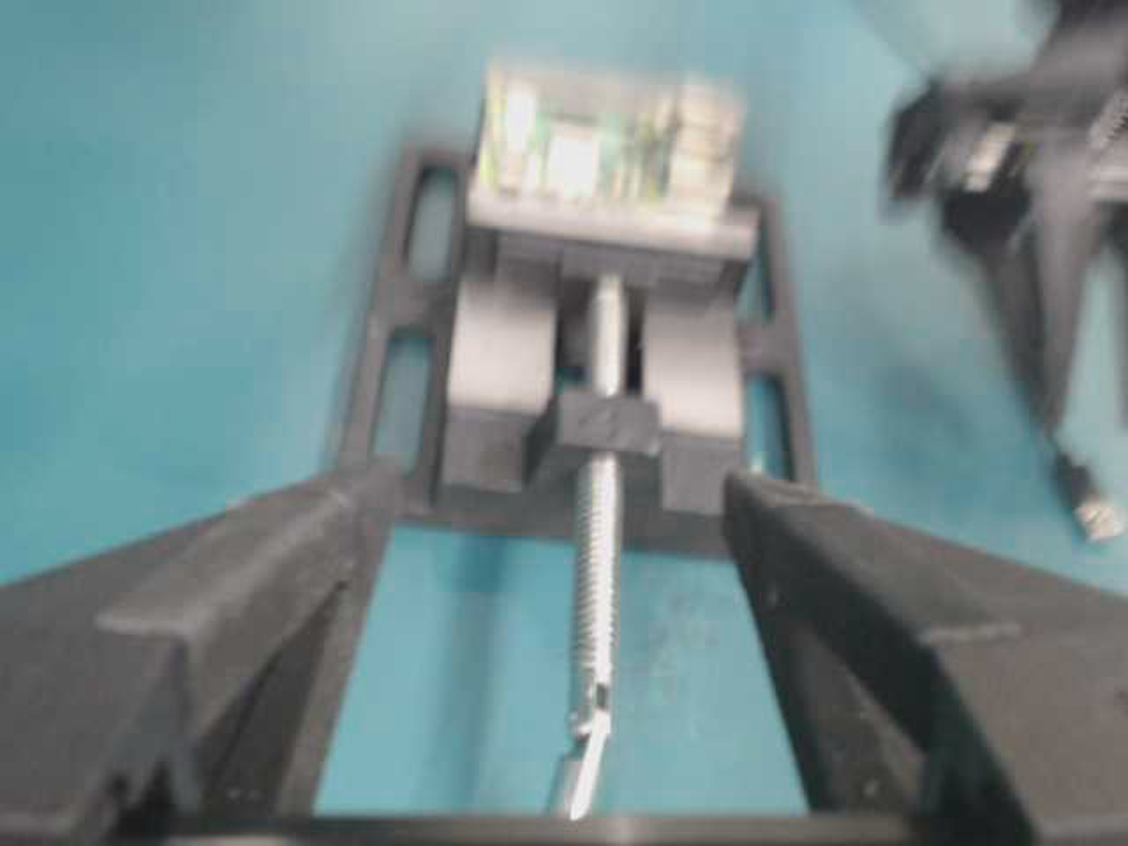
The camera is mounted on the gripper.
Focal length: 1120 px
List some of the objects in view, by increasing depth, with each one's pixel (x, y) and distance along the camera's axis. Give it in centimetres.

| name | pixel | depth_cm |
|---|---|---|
| metal spring | [600, 503] | 31.1 |
| black plastic frame | [399, 304] | 39.0 |

